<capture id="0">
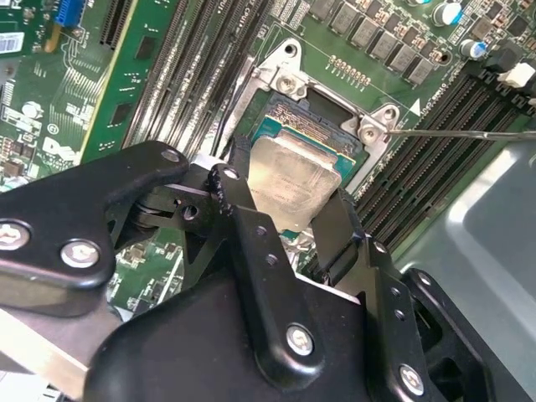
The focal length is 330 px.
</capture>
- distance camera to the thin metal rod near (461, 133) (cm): 11.9
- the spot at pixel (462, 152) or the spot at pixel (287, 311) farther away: spot at pixel (462, 152)
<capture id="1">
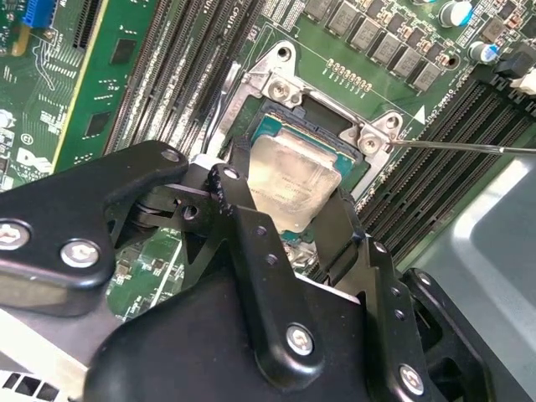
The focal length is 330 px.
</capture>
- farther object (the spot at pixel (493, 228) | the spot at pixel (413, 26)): spot at pixel (493, 228)
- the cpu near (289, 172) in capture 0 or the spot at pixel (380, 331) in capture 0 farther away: cpu near (289, 172) in capture 0
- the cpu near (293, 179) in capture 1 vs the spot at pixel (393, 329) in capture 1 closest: spot at pixel (393, 329) in capture 1
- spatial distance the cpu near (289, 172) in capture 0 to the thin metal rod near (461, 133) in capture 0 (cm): 6.6
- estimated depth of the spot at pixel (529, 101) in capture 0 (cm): 14.7
